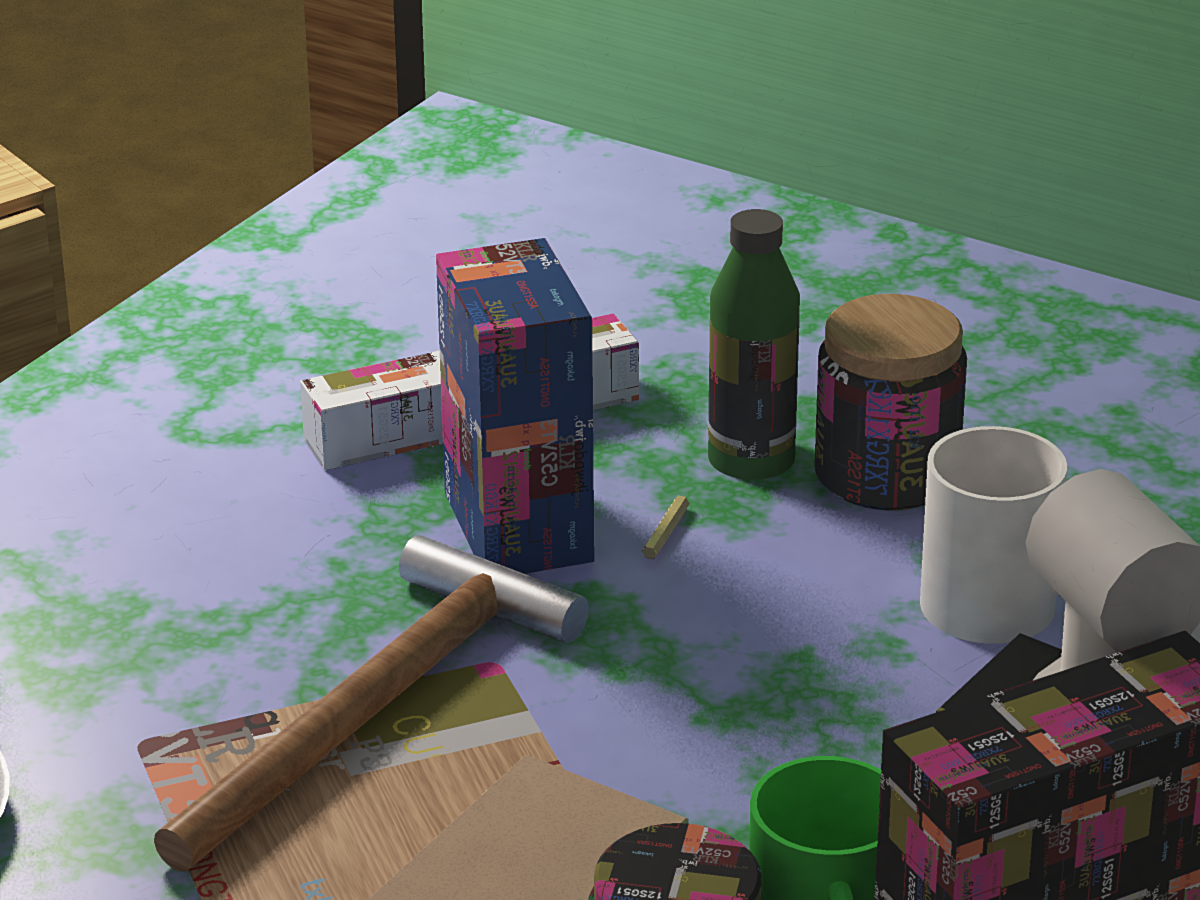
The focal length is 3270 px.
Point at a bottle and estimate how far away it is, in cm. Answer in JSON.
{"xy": [753, 353], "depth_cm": 188.3}
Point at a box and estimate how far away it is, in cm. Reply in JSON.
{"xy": [517, 405], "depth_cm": 178.6}
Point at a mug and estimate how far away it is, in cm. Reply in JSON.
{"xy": [986, 533], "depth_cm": 175.0}
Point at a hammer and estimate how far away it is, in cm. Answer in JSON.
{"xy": [374, 685], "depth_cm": 172.0}
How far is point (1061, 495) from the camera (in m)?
1.430
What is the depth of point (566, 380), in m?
1.787
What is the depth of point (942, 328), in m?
1.873
